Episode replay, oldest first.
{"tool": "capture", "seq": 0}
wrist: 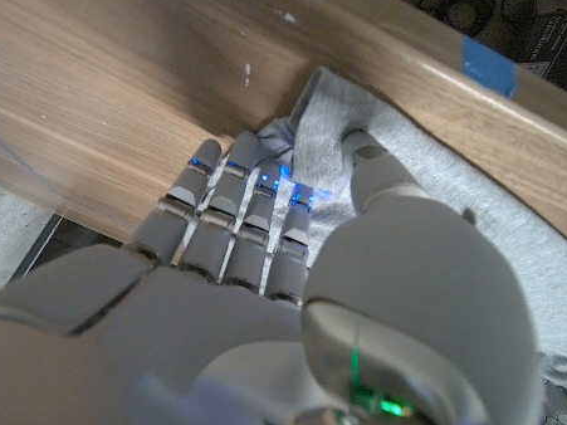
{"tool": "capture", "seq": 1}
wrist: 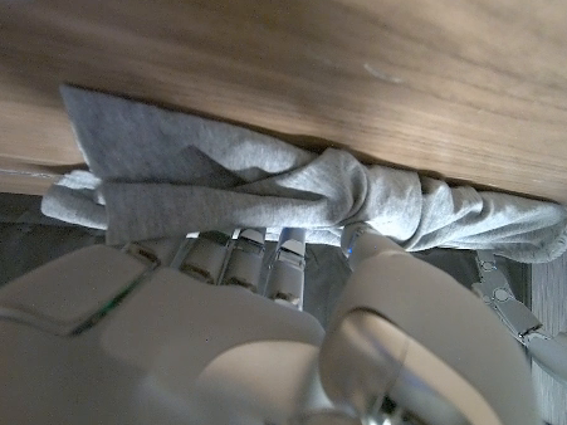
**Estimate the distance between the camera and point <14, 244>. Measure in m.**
Roughly 0.434 m.

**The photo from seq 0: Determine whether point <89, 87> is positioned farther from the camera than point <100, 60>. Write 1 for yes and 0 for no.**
1

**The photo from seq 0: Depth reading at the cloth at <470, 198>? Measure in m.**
Roughly 0.145 m.

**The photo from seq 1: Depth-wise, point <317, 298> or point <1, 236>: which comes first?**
Point <1, 236>.

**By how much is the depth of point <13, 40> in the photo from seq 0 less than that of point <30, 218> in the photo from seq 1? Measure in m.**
0.278 m.

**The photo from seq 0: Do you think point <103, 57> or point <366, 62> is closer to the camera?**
Point <366, 62>.

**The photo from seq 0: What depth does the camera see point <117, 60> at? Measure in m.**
Roughly 0.155 m.

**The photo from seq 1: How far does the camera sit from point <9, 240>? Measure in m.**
Roughly 0.432 m.

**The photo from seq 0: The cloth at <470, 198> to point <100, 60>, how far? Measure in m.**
Roughly 0.216 m.

